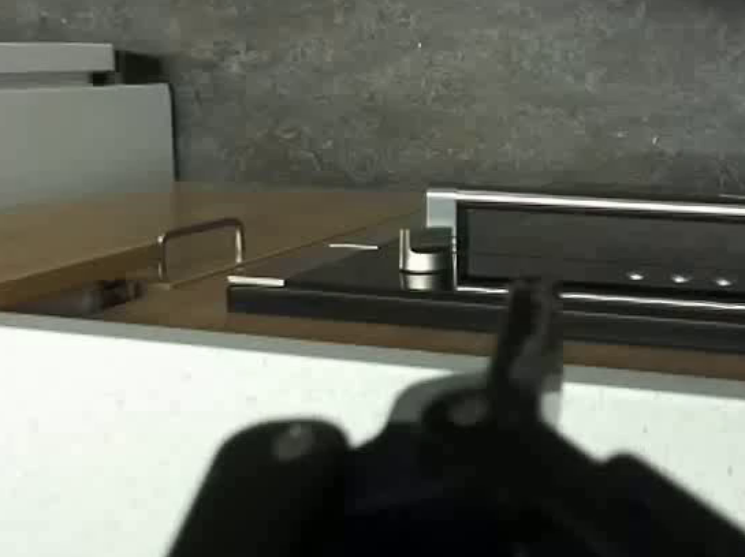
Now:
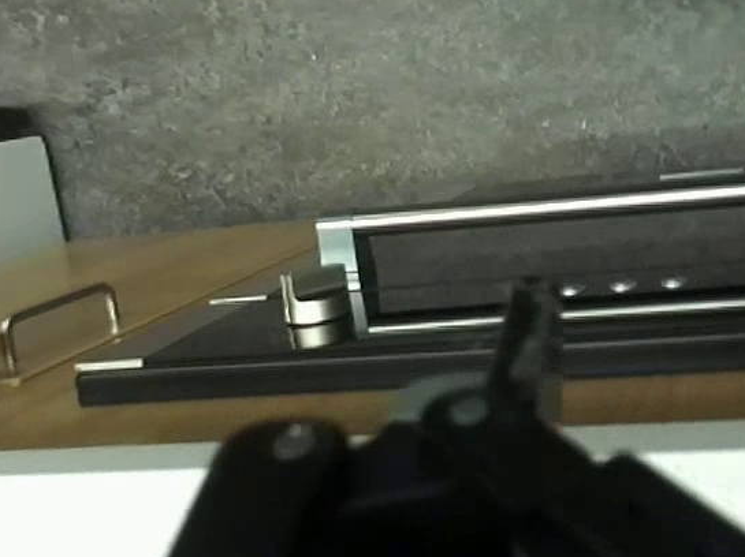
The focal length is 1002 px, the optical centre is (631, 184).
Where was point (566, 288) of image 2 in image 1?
[633, 273]
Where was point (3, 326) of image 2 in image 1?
[159, 240]
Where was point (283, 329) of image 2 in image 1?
[396, 273]
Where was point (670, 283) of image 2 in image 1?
[721, 281]
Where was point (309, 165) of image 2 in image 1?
[401, 143]
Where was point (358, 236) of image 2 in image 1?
[460, 207]
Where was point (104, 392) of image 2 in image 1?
[249, 302]
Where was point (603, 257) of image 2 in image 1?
[665, 254]
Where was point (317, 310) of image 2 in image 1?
[426, 262]
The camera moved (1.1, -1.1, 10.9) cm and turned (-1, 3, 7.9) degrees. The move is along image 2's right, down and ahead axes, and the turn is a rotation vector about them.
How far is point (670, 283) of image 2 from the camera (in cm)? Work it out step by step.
Match in image 1: (721, 281)
Lens distortion: small
With the camera's turn undone = (721, 281) rotated by (1, -3, -7.9) degrees = (680, 253)
Shift in y = 253 − 283 = -30 px
Pixels from centre = 253 − 184 = 69 px
Depth = (focal length × move down − pixels from centre × move ahead) ÷ shift = (1002 × (-1.1) − 69 × 10.9) ÷ (-30) = (-1102.2 − 752.1) ÷ (-30) = -1854.3 ÷ (-30) = 61.8 cm
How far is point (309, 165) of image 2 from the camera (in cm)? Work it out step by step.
Match in image 1: (401, 143)
Lens distortion: small
With the camera's turn undone = (401, 143) rotated by (1, -3, -7.9) degrees = (340, 161)
Shift in x = 340 − 309 = 31 px
Pixels from centre = 340 − 631 = -291 px
Depth = (focal length × move right − pixels from centre × move ahead) ÷ shift = (1002 × 1.1 − (-291) × 10.9) ÷ 31 = (1102.2 − (-3171.9)) ÷ 31 = 4274.1 ÷ 31 = 137.9 cm
